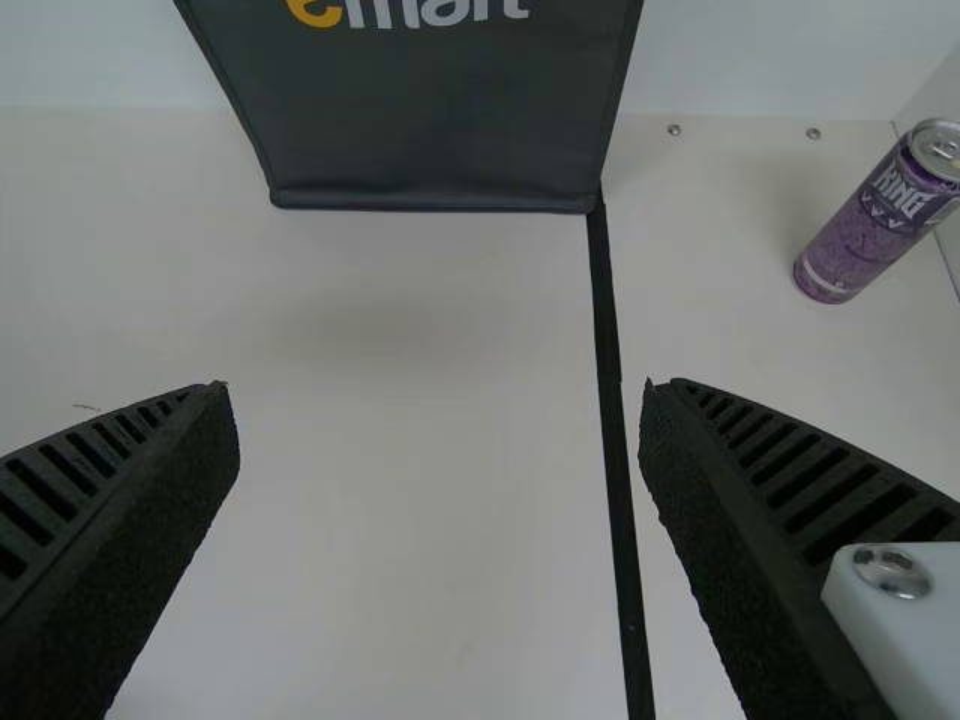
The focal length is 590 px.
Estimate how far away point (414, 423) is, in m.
0.452
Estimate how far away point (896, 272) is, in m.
0.520
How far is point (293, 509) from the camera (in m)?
0.422
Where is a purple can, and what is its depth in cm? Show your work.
Pixel: (878, 215)
Opposite edges: (858, 187), (918, 239)
Span in the image = sqrt((918 - 858)**2 + (239 - 187)**2) = 79 px
Real span ~ 5.4 cm
Depth = focal length * real span / span in the image = 590 * 5.4 / 79 = 40.3 cm
